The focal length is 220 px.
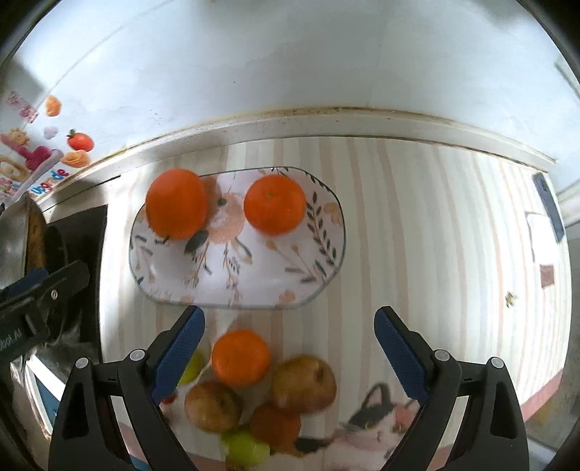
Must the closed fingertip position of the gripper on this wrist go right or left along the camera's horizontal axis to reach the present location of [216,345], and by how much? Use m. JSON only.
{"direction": "left", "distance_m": 0.075}

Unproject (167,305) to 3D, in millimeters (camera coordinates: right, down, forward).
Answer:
(-160, 78, 259)

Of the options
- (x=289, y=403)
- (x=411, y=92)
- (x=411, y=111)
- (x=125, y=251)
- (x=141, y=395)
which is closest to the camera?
(x=141, y=395)

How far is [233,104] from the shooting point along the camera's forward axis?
0.775 ft

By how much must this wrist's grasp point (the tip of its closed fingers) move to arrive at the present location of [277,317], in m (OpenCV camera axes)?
(-0.013, 0.043, 0.115)

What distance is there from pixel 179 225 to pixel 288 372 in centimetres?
18.3

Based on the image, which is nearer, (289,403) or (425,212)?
(289,403)

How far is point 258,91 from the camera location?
22.0 cm

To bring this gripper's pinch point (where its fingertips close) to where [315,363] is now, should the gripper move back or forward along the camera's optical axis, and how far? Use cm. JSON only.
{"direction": "forward", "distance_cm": 6.5}

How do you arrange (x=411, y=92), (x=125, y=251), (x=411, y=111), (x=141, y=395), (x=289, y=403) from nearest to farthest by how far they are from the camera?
(x=141, y=395) → (x=289, y=403) → (x=411, y=92) → (x=411, y=111) → (x=125, y=251)

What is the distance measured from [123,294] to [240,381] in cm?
22.8

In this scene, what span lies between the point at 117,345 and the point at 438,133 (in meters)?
0.599

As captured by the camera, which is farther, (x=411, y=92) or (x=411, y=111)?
(x=411, y=111)

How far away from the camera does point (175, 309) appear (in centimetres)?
25.7

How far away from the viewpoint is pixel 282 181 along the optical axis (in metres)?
0.217

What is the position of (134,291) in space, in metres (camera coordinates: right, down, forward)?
(-0.227, 0.066, 0.269)

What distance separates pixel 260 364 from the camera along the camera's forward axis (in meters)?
0.197

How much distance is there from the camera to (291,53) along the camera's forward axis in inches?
6.54

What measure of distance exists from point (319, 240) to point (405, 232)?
0.111m

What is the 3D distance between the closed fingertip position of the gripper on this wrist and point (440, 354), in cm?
8.7

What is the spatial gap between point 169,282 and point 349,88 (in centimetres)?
32.8

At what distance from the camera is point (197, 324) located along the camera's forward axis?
0.341 feet

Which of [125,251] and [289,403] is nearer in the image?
[289,403]

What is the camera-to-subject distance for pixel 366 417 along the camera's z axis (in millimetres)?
204

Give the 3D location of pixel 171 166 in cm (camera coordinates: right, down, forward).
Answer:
(-18.6, -12.7, 30.6)

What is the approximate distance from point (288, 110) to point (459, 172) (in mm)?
272

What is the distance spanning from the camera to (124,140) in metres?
0.256
